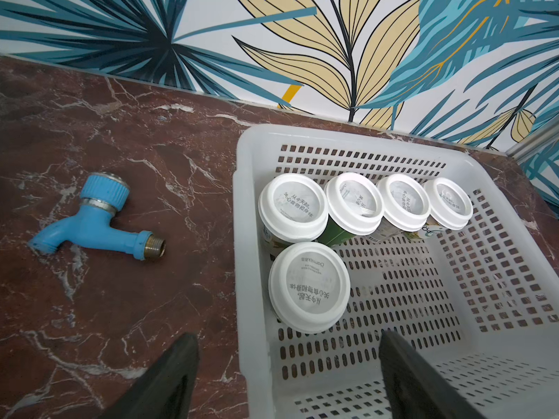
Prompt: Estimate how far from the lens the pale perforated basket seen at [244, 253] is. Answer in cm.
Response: Somewhere near 17 centimeters.

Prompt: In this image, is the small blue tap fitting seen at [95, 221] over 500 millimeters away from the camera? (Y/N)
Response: N.

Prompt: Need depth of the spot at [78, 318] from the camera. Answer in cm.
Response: Around 22 centimeters.

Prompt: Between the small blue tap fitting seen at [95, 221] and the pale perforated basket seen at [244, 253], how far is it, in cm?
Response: The distance is about 17 centimeters.

